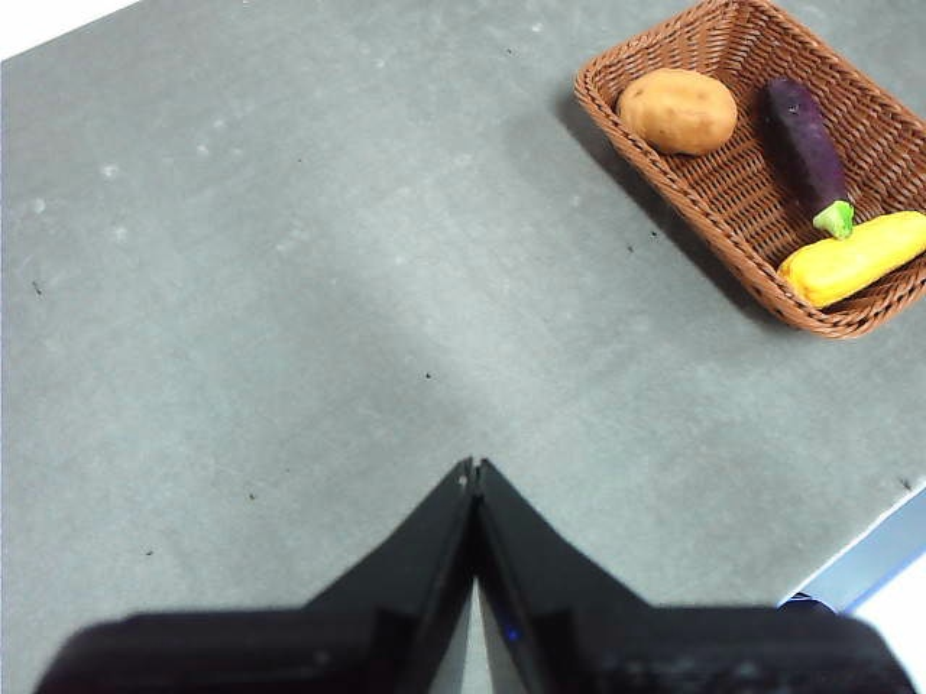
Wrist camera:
Calculate the distance from the basket at column 695, row 200 to the potato at column 677, row 109. Report lengths in centimeters. Number only.
8.7
The basket at column 695, row 200 — depth in centimeters? Number only.
47.1
Can you estimate how wide the potato at column 677, row 109 actually is in centimeters? Number only.
6.5
Estimate how far from the lens the potato at column 677, row 109 is. Report lengths in centimeters. Number only.
50.9
